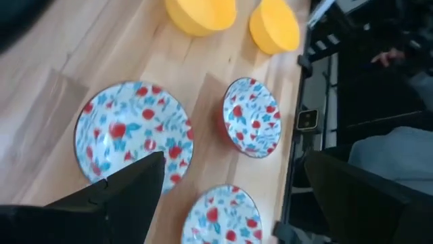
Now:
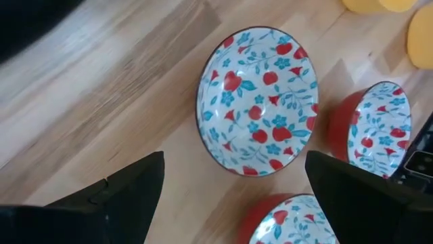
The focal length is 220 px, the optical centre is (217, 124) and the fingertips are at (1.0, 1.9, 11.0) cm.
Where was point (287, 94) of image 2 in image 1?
[167, 120]
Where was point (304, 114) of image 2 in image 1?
[183, 130]
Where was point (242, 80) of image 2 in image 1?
[126, 124]
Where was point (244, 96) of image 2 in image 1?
[134, 136]
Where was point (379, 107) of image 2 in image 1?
[250, 96]
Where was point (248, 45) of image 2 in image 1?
[112, 100]
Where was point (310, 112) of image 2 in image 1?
[186, 127]
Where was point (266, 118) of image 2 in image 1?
[160, 144]
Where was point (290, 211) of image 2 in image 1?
[218, 206]
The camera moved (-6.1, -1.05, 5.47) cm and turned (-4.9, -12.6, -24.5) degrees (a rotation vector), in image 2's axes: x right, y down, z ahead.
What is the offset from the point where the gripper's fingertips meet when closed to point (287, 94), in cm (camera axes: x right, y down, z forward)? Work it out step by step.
Same point in image 1: (167, 120)
Lens distortion: small
With the camera's turn undone = (167, 120) rotated by (4.9, 12.6, 24.5) degrees = (225, 92)
Disparity in x = 225 − 287 = -62 px
Pixels from centre = 225 − 217 = 8 px
Depth = (focal length × move right − pixels from centre × move ahead) / disparity = (220 × (-6.1) − 8 × 5.47) / (-62) = (-1342 − 43.76) / (-62) = -1385.76 / (-62) = 22.4 cm
Right of the camera = (x − centre x) × depth / focal length = (287 − 217) × 22.4 / 220 = 7.1 cm
Down from the camera = (y − centre y) × depth / focal length = (94 − 124) × 22.4 / 220 = -3.1 cm
Offset = (right, down, depth) − fingertips = (7.1, -3.1, 22.4) − (1.0, 1.9, 11.0) = (6.1, -5.0, 11.4) cm
Would closing now pinch that exact spot? no
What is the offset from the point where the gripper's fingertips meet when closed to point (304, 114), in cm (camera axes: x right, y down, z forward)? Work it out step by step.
Same point in image 1: (183, 130)
Lens distortion: small
With the camera's turn undone = (183, 130) rotated by (4.9, 12.6, 24.5) degrees = (235, 107)
Disparity in x = 235 − 304 = -69 px
Pixels from centre = 235 − 217 = 18 px
Depth = (focal length × move right − pixels from centre × move ahead) / disparity = (220 × (-6.1) − 18 × 5.47) / (-69) = (-1342 − 98.46) / (-69) = -1440.46 / (-69) = 20.9 cm
Right of the camera = (x − centre x) × depth / focal length = (304 − 217) × 20.9 / 220 = 8.3 cm
Down from the camera = (y − centre y) × depth / focal length = (114 − 124) × 20.9 / 220 = -0.9 cm
Offset = (right, down, depth) − fingertips = (8.3, -0.9, 20.9) − (1.0, 1.9, 11.0) = (7.3, -2.8, 9.9) cm
Would closing now pinch that exact spot? no
